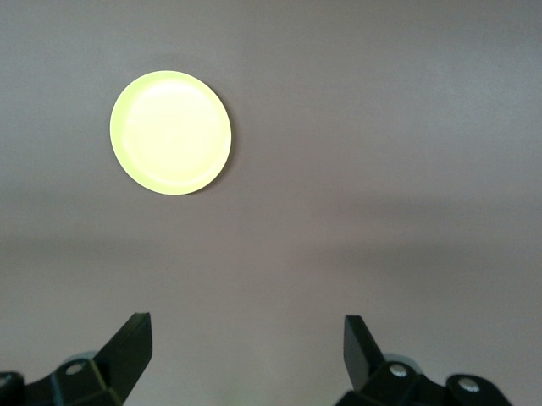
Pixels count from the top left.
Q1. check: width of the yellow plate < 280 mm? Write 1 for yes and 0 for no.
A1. 1

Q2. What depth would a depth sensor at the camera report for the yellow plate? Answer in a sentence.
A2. It's roughly 509 mm from the lens.

